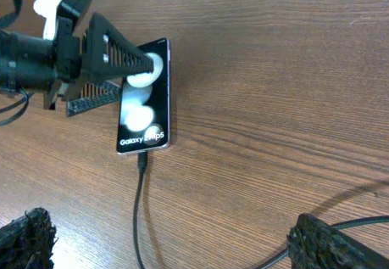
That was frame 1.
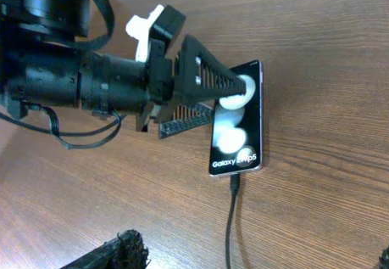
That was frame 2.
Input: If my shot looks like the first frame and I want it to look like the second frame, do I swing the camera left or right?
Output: Left
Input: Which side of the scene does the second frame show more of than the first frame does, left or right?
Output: Left
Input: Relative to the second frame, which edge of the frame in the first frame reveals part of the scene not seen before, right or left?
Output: Right
